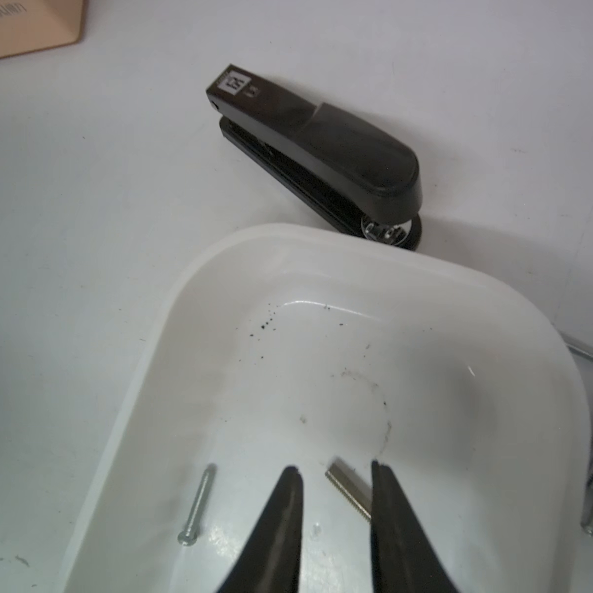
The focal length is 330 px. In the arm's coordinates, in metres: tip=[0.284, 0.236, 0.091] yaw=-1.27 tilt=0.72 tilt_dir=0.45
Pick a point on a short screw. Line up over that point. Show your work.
Short screw: pixel (187, 536)
Going straight down, the gripper lands at: (349, 440)
Error right in the picture: about -0.084 m
Error up in the picture: about -0.044 m
Picture right, in the arm's axes = (cos(yaw), sin(yaw)) = (cos(-1.27), sin(-1.27)) = (0.296, -0.955)
Picture up, in the arm's axes = (-sin(yaw), cos(yaw)) = (0.955, 0.296)
Move = error right * picture right + error up * picture up = -0.084 * (0.296, -0.955) + (-0.044) * (0.955, 0.296) = (-0.067, 0.067) m
Target = tip + move = (0.284, 0.236) + (-0.067, 0.067) = (0.217, 0.303) m
Distance to move = sqrt((-0.067)^2 + 0.067^2) = 0.095 m
Lined up to begin with (within 0.02 m)? 0.095 >= 0.02, so no
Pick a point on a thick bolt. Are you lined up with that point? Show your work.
Thick bolt: pixel (592, 524)
Going straight down, the gripper lands at: (349, 440)
Error right in the picture: about 0.112 m
Error up in the picture: about -0.031 m
Picture right, in the arm's axes = (cos(yaw), sin(yaw)) = (cos(-1.27), sin(-1.27)) = (0.296, -0.955)
Picture up, in the arm's axes = (-sin(yaw), cos(yaw)) = (0.955, 0.296)
Move = error right * picture right + error up * picture up = 0.112 * (0.296, -0.955) + (-0.031) * (0.955, 0.296) = (0.004, -0.116) m
Target = tip + move = (0.284, 0.236) + (0.004, -0.116) = (0.288, 0.120) m
Distance to move = sqrt(0.004^2 + (-0.116)^2) = 0.116 m
Lined up (within 0.02 m)? 0.116 >= 0.02, so no
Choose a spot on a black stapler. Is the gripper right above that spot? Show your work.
Black stapler: pixel (339, 161)
Going straight down, the gripper lands at: (349, 440)
Error right in the picture: about 0.000 m
Error up in the picture: about 0.118 m
Picture right, in the arm's axes = (cos(yaw), sin(yaw)) = (cos(-1.27), sin(-1.27)) = (0.296, -0.955)
Picture up, in the arm's axes = (-sin(yaw), cos(yaw)) = (0.955, 0.296)
Move = error right * picture right + error up * picture up = 0.000 * (0.296, -0.955) + 0.118 * (0.955, 0.296) = (0.113, 0.035) m
Target = tip + move = (0.284, 0.236) + (0.113, 0.035) = (0.397, 0.271) m
Distance to move = sqrt(0.113^2 + 0.035^2) = 0.118 m
Lined up (within 0.02 m)? 0.118 >= 0.02, so no
